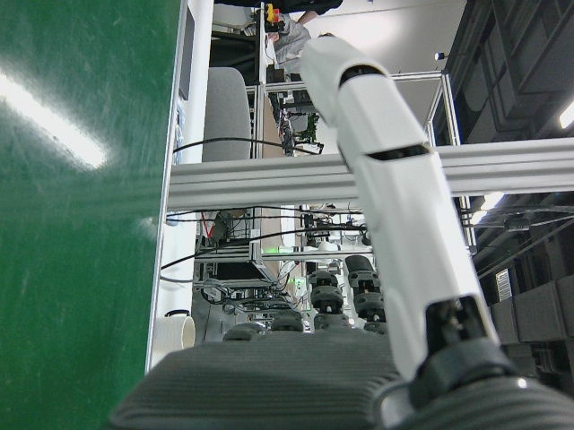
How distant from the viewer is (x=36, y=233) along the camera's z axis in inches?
8.67

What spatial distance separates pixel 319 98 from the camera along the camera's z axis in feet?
0.401

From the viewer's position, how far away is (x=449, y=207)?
8.4cm

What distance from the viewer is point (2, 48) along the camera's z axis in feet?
0.653

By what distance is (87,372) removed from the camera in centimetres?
26.4

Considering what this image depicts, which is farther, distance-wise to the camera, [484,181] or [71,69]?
[484,181]

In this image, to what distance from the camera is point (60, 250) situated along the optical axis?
0.789ft

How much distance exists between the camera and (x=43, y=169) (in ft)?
0.747

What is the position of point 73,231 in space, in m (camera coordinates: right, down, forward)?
(-0.131, 0.008, 0.253)

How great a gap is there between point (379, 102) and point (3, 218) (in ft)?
0.615

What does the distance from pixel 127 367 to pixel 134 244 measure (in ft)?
0.314

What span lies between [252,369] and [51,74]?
0.227 meters

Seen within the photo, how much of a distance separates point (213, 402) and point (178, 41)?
0.475 meters

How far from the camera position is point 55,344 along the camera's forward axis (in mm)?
232

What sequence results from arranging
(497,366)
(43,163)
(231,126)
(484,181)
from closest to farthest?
(497,366), (43,163), (484,181), (231,126)

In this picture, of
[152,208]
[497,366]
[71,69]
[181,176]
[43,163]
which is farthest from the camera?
[181,176]

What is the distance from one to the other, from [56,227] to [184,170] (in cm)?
33.1

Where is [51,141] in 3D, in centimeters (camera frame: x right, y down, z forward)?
(-13.4, -4.3, 23.5)

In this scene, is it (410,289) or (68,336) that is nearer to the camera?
(410,289)

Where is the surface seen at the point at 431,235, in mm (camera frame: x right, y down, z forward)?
(28, 3, 80)

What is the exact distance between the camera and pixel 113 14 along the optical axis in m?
0.311

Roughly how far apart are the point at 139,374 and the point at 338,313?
22.2 cm

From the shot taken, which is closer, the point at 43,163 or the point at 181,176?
the point at 43,163
